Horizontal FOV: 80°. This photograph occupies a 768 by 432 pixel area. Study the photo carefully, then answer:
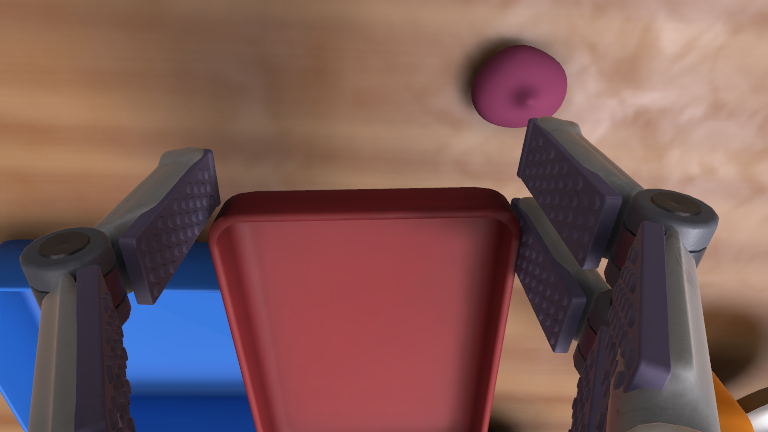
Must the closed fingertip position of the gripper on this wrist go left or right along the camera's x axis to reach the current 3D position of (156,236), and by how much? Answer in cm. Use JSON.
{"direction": "left", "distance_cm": 4.5}

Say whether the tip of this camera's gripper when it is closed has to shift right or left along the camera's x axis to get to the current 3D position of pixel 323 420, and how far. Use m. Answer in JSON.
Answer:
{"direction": "left", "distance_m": 0.021}

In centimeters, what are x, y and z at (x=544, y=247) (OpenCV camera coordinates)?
(4.2, 0.8, 12.0)

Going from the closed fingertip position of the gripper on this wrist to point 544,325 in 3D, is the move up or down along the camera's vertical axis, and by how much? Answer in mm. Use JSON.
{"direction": "down", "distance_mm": 33}

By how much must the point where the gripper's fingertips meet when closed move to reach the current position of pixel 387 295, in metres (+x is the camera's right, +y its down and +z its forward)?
(0.006, 0.033, 0.030)

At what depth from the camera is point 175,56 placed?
0.770 feet

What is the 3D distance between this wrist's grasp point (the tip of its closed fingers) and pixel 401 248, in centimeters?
2.7

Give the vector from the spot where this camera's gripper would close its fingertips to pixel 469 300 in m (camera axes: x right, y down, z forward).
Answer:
(0.035, 0.035, 0.032)

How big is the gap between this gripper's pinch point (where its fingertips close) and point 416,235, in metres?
0.026

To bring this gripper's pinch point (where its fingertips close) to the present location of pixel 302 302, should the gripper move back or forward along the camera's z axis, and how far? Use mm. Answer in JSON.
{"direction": "forward", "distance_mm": 31}

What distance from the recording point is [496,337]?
152 mm

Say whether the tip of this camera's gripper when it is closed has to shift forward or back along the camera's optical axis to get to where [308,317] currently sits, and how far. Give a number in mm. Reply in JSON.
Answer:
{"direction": "forward", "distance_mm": 35}

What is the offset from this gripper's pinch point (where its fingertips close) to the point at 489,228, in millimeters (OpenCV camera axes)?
(38, 9, 15)

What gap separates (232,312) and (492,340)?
87 mm

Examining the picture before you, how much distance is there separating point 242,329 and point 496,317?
0.276 feet

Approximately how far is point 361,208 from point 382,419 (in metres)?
0.114

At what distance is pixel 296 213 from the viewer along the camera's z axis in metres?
0.126

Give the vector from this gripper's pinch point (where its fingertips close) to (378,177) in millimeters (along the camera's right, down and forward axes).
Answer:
(2, -18, 144)

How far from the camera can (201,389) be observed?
1.193ft

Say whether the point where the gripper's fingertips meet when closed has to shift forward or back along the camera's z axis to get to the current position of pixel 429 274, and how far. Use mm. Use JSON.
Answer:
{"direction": "forward", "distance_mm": 26}
